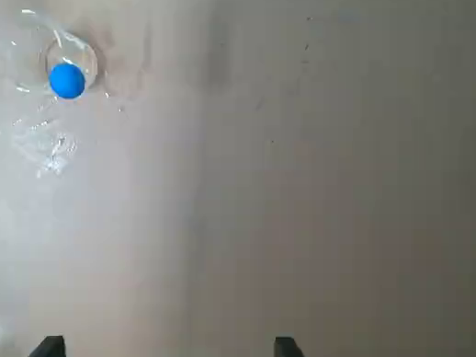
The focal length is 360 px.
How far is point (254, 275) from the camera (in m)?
0.588
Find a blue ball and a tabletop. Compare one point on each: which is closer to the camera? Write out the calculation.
Blue ball: pixel (67, 81), depth ≈ 34.8 cm
Tabletop: pixel (264, 224), depth ≈ 56.6 cm
Depths: 34.8 < 56.6
Closer to the camera: blue ball
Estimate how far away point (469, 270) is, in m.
0.544
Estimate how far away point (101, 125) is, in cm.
55.8
